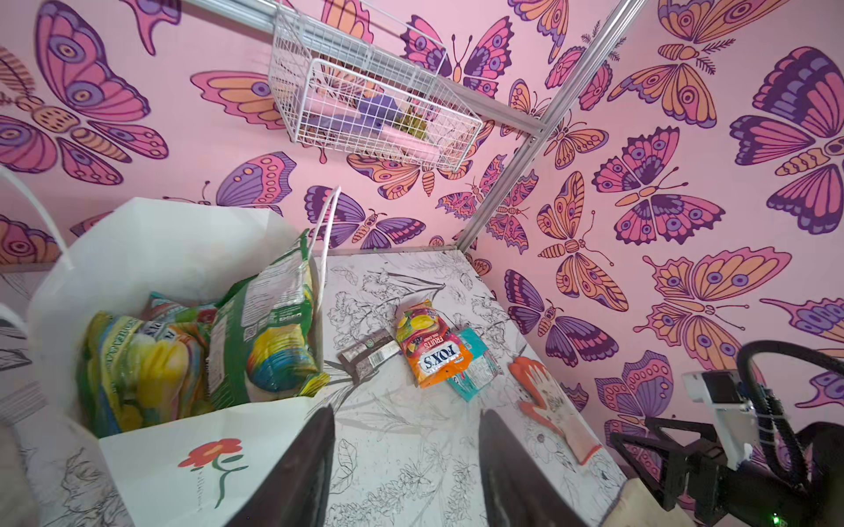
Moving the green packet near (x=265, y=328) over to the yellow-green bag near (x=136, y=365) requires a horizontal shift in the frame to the left.
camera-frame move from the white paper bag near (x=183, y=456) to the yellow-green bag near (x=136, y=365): 6.0 cm left, 4.7 cm up and 3.2 cm forward
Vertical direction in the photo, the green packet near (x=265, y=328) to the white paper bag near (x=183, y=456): down.
